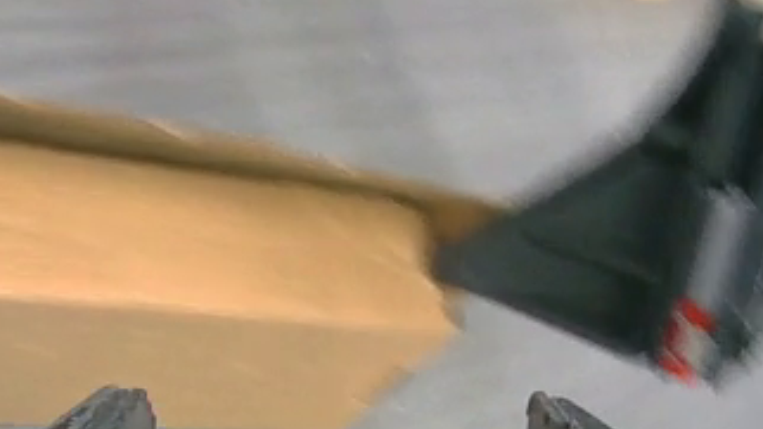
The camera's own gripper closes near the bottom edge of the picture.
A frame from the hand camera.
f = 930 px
Question: How far is it from the fingertips to the box seen at 31,252?
Answer: The box seen at 31,252 lies roughly 12 cm from the fingertips.

